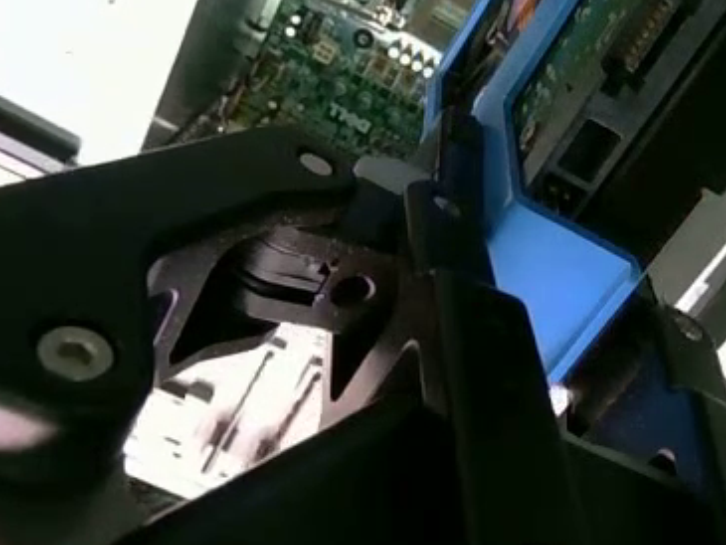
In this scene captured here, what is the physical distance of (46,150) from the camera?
1.128 ft

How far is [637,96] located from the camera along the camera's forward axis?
117mm

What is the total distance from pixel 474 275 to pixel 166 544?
0.05 m

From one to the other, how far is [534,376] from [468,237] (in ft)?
0.10

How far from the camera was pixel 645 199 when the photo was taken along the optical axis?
124 mm

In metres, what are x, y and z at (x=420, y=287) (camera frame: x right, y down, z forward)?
(0.007, 0.002, 0.098)

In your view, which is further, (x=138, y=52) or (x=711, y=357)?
(x=138, y=52)

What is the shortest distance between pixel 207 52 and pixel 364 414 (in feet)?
1.04

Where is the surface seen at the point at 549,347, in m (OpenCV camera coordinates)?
(0.032, 0.013, 0.132)

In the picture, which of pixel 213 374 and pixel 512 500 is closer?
pixel 512 500

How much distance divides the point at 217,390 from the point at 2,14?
0.34 m

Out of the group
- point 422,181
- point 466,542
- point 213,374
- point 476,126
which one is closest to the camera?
point 466,542

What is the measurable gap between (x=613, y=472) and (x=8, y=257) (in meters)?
0.07

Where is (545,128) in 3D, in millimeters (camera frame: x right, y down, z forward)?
(32, -25, 134)

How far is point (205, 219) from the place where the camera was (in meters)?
0.09

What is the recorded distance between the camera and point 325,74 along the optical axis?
1.497 ft

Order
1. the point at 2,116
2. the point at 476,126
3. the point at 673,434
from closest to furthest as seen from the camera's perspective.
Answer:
the point at 673,434, the point at 476,126, the point at 2,116

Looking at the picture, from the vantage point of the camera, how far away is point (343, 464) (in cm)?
7.7

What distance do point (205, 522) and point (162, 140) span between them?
32.8 centimetres

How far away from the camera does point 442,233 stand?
110mm

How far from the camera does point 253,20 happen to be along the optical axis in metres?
0.44

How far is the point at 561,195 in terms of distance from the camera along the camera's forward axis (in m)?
0.13

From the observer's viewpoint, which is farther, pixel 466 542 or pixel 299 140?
pixel 299 140
